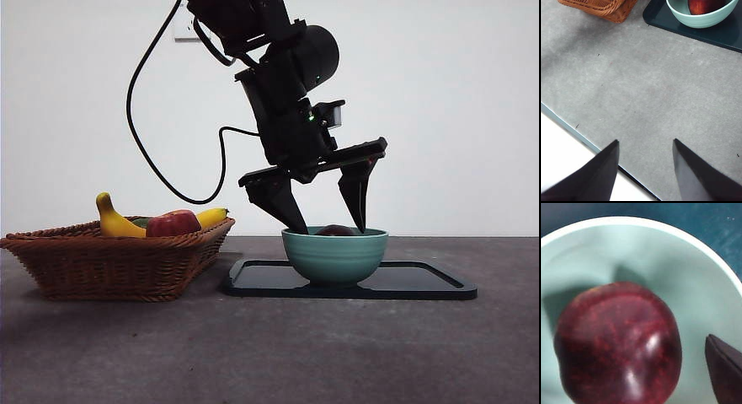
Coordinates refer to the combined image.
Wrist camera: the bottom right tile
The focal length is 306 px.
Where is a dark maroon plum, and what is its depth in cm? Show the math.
Location: (619, 350)
Endpoints: (559, 364), (679, 339)
Apparent size = √((679 - 559)² + (364 - 339)²) = 123 px
Real size ≈ 5.0 cm
Distance from the camera = focal length · real size / apparent size = 306 · 5.0 / 123 = 12.4 cm
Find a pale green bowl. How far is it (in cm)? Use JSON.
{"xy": [717, 285], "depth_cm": 15.3}
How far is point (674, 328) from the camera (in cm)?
13.0
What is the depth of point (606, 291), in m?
0.133
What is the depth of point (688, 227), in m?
0.198
